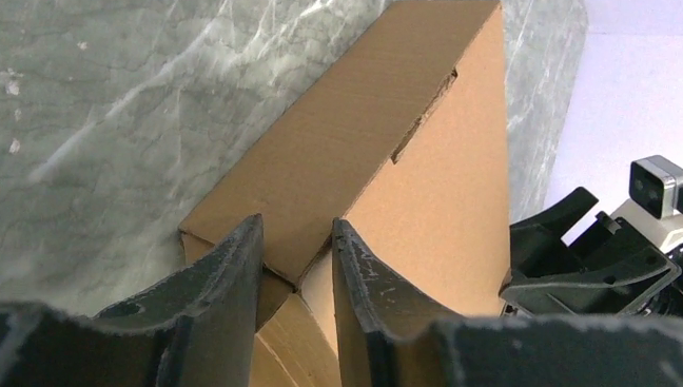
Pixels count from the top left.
How much distance separates the camera from the point at (540, 185)? A rough figure will do. Spell it out. Answer: Seven hundred twenty-eight millimetres
How much distance separates the camera from the point at (609, 368)? A rough figure will do. Spell it out. Answer: Thirty-three millimetres
How much distance separates the camera from the point at (250, 101)? A rough figure will do. Spell it out. Answer: One hundred eighty-eight millimetres
How much distance separates the camera from the point at (324, 127)? A rough figure will do. Spell it out. Answer: One hundred ninety-three millimetres
How much distance separates the camera from the point at (50, 147)? A rough figure will do. Spell it out. Answer: One hundred twenty-seven millimetres
How much distance separates the camera from the point at (195, 231)? A rough figure will do. Spell it out. Answer: One hundred sixty-seven millimetres
Camera distance of the point at (115, 40)? A rough figure will do. Spell it out. Answer: One hundred thirty-five millimetres
